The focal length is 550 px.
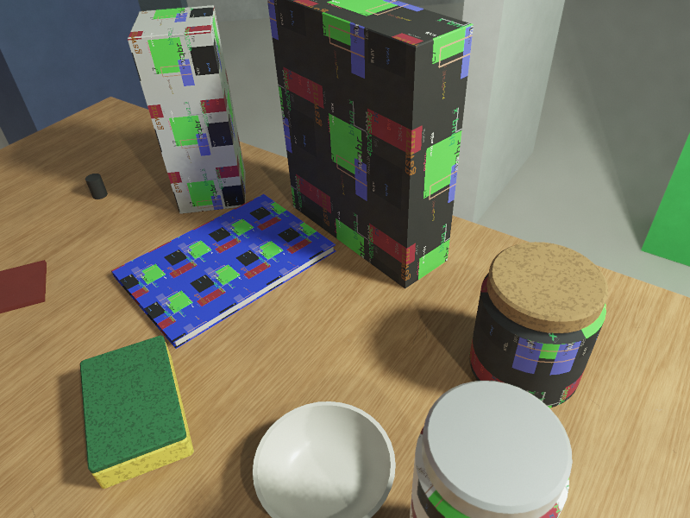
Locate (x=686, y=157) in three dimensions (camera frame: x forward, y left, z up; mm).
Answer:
(1541, -950, 281)

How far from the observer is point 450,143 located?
443 millimetres

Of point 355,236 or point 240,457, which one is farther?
point 355,236

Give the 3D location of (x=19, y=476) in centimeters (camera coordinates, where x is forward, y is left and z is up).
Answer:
(38.9, 22.8, -15.3)

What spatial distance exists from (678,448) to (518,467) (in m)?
0.232

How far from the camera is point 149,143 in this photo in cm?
73.3

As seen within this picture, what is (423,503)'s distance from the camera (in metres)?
0.247

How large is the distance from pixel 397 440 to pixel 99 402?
216 millimetres

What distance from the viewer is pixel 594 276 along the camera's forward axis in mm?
372

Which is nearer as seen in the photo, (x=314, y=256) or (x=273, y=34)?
(x=273, y=34)

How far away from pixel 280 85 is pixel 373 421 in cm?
31.5

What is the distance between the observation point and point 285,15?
18.08 inches

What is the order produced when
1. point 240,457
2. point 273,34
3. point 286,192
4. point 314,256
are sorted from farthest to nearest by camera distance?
point 286,192
point 314,256
point 273,34
point 240,457

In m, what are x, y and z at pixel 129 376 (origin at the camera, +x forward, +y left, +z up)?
(0.415, 0.161, -0.088)

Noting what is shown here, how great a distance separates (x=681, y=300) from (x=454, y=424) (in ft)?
1.156

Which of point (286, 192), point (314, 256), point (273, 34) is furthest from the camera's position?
point (286, 192)

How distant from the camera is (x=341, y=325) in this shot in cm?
48.1

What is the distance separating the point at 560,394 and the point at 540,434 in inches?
6.98

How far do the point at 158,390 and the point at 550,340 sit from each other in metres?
0.276

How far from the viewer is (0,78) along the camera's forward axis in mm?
1622

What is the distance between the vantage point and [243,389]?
1.430 ft

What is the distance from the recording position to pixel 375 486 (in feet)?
1.186
